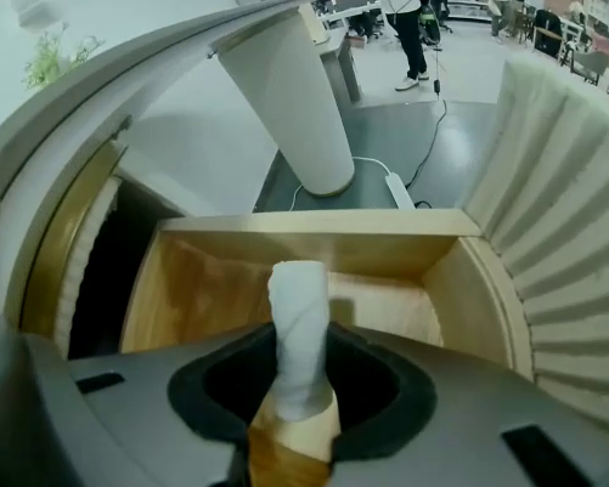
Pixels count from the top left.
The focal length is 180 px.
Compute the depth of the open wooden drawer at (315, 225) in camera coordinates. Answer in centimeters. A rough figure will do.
Roughly 10 cm.

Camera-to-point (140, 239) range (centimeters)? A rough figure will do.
18 cm or so.

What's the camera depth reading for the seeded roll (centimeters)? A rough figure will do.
I can't answer that: there isn't a seeded roll in the photo.

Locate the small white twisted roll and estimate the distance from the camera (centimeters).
(299, 328), 10 cm

